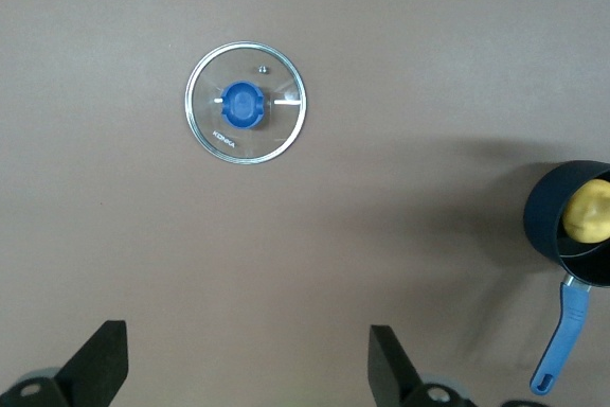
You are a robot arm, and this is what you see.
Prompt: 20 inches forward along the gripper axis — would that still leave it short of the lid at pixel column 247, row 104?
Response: Nope.

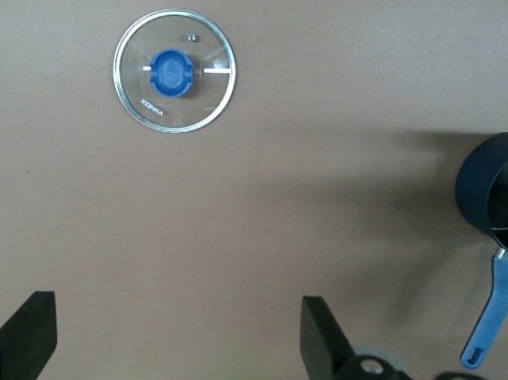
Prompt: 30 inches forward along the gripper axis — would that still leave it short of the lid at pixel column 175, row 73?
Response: Nope.

